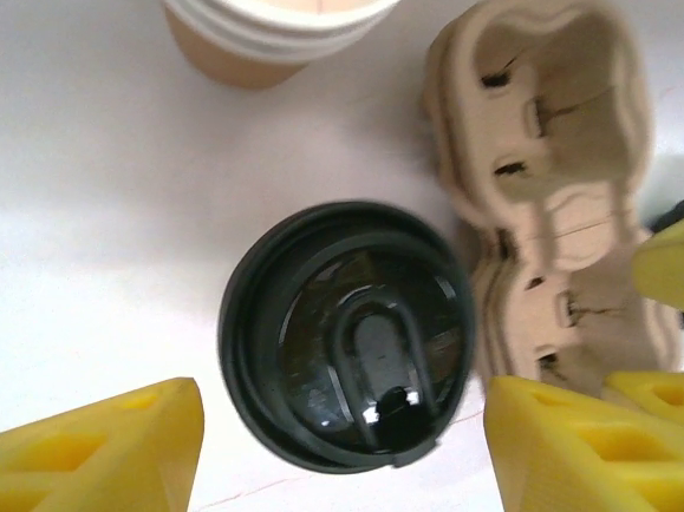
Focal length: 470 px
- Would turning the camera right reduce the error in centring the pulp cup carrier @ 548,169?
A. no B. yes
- B
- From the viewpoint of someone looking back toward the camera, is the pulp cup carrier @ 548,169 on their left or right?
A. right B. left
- B
